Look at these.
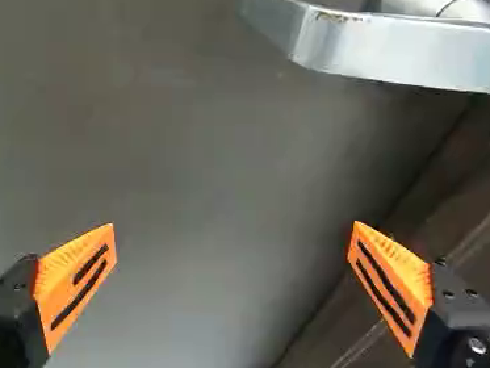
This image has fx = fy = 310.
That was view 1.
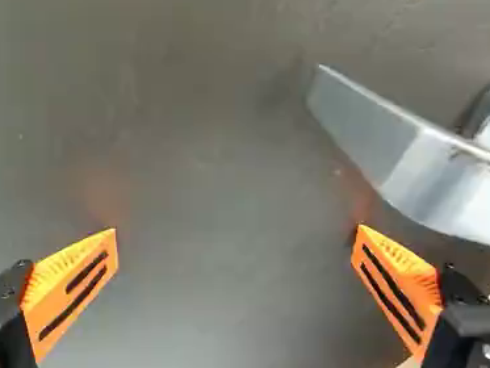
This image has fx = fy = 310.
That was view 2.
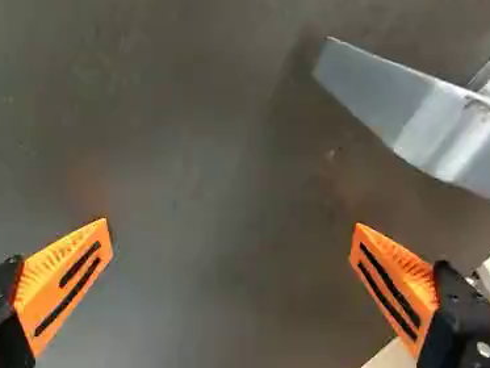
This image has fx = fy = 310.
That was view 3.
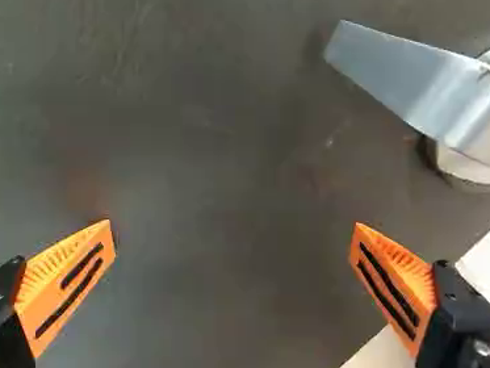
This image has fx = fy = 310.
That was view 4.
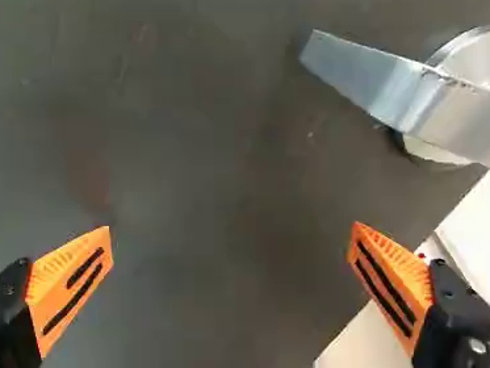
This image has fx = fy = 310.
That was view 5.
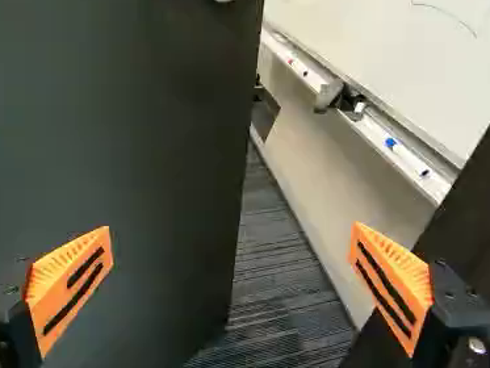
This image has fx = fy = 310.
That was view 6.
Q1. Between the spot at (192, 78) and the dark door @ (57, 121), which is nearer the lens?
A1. The dark door @ (57, 121).

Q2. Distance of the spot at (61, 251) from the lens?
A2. 142 millimetres.

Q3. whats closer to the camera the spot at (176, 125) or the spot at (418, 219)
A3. The spot at (176, 125).

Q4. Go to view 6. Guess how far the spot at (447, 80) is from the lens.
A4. 567 millimetres.

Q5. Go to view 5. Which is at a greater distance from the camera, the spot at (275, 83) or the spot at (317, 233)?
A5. The spot at (317, 233).

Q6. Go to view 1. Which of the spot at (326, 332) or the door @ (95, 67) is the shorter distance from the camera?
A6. The door @ (95, 67).

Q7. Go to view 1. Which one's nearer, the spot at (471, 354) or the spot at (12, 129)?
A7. The spot at (471, 354).

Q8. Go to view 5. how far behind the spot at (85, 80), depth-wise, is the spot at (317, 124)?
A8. 37 millimetres.

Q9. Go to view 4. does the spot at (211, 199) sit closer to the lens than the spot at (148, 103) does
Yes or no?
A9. No.

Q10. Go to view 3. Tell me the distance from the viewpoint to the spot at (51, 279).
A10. 127 millimetres.

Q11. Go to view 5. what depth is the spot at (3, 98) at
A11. 125 millimetres.

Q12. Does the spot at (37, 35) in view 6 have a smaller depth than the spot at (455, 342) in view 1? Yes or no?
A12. No.

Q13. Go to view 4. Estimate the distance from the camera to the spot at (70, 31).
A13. 112 millimetres.

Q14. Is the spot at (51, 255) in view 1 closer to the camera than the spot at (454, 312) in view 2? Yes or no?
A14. No.

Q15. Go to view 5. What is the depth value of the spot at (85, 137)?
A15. 142 millimetres.

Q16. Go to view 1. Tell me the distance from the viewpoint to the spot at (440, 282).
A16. 134 millimetres.

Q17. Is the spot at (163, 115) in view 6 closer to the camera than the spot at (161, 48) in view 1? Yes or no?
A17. No.

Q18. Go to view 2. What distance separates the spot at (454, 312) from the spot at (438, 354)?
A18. 17 millimetres.

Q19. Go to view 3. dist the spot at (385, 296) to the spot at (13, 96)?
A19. 203 millimetres.

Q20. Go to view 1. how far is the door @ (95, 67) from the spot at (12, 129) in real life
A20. 58 millimetres.

